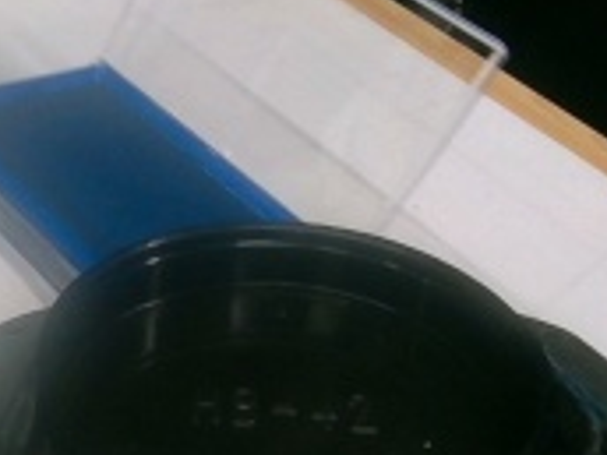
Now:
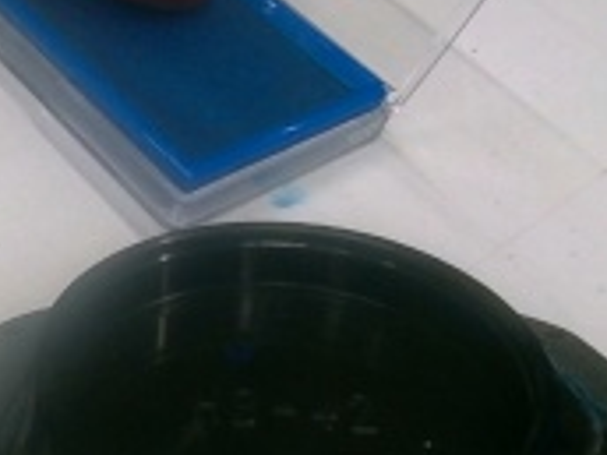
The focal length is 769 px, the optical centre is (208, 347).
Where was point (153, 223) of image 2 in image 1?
hidden
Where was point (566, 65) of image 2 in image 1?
[495, 218]
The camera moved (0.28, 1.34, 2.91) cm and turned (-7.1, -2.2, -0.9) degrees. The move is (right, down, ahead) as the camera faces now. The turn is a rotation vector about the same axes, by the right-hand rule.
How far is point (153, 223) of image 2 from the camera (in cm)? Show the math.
Match in image 1: hidden, so can't triangulate
Depth by eye ≈ 19.5 cm
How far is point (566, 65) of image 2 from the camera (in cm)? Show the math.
Match in image 1: (495, 218)
Lens distortion: small
Corrected for the turn = (495, 218) rotated by (7.1, 2.2, 0.9) degrees = (541, 120)
Parallax in y = 120 − 65 = 55 px
Pixels from centre = 120 − 347 = -227 px
Depth = (focal length × move down − pixels from centre × move ahead) / parallax = (769 × 1.34 − (-227) × 2.91) / 55 = (1030.46 − (-660.57)) / 55 = 1691.03 / 55 = 30.7 cm
